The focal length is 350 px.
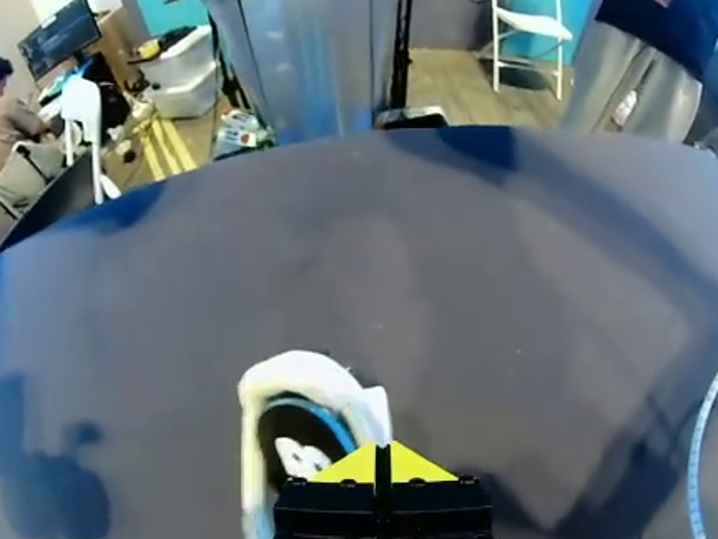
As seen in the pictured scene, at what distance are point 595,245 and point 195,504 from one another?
0.451 meters

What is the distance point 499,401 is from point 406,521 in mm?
208

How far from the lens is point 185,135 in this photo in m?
1.663

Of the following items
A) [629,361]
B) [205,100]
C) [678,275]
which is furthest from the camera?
[205,100]

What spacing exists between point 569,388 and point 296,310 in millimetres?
242

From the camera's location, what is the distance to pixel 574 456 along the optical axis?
0.704 ft

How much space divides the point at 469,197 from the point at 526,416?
0.218 meters

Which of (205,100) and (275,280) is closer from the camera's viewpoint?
(275,280)

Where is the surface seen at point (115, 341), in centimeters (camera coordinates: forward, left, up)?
(28.9, 24.8, -6.4)

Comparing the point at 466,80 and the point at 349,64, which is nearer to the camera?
the point at 349,64

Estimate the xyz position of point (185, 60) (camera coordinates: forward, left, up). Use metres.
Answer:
(1.421, 0.902, 1.096)

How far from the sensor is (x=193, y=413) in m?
0.253

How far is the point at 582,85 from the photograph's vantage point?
867 millimetres

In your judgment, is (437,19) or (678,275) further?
(437,19)

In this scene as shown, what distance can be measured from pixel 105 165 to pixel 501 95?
2.284 metres

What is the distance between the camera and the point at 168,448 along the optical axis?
0.238m

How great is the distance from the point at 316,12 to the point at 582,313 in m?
0.579

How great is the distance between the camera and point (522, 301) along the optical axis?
0.284 metres

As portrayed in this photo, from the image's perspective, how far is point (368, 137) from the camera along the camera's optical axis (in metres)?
0.392

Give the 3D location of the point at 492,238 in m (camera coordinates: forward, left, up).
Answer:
(0.317, -0.126, 0.031)

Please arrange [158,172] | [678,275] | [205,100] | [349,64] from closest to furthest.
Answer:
1. [678,275]
2. [349,64]
3. [158,172]
4. [205,100]

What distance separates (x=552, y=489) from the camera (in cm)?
20.4

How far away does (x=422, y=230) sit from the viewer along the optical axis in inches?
12.76
